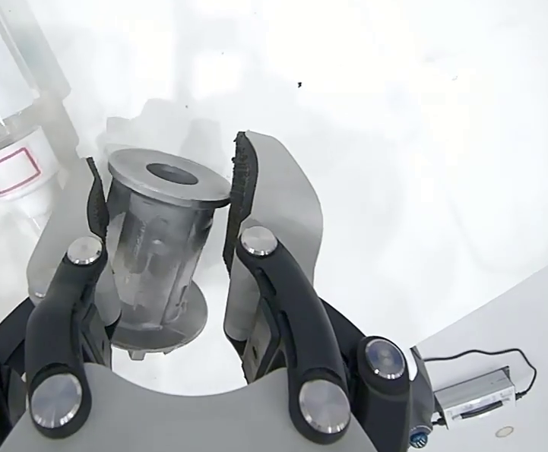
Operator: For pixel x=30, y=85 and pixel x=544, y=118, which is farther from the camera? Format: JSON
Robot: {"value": "pixel x=544, y=118"}
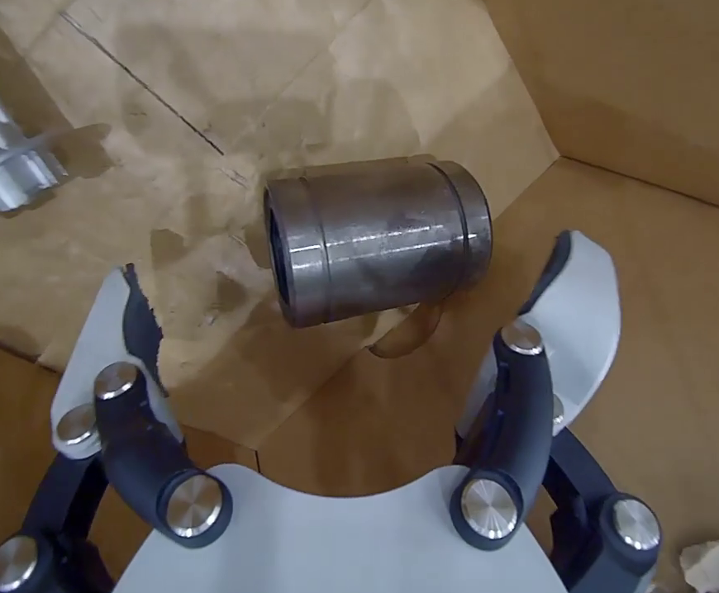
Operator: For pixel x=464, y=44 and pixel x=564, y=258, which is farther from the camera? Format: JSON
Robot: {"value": "pixel x=464, y=44"}
